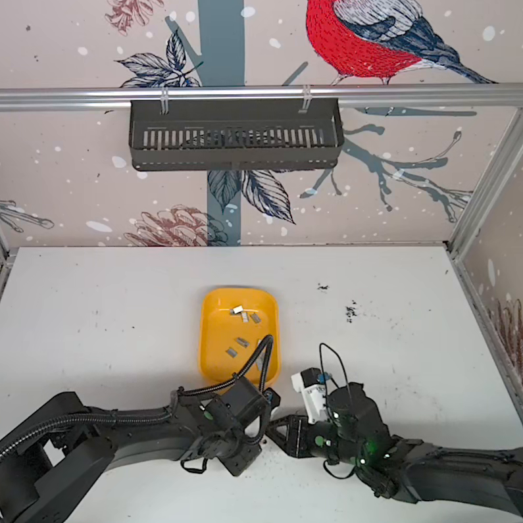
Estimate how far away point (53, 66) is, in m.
0.92
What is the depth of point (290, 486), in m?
0.86
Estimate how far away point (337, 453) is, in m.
0.74
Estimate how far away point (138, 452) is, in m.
0.55
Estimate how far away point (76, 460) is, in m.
0.47
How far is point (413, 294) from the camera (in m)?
1.14
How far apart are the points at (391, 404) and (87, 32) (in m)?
0.93
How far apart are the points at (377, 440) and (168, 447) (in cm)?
31.7
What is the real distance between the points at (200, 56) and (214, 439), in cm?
70.3
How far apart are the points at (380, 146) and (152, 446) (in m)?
0.84
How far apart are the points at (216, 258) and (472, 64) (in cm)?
69.2
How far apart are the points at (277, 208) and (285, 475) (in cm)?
63.6
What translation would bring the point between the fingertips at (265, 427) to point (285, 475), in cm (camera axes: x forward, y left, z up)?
-0.1, -3.7, -8.7
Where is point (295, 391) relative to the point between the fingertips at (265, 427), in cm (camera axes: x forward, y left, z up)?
-4.1, -4.7, 7.6
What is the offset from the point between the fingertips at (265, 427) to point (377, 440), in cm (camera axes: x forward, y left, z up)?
-17.0, -14.2, 3.1
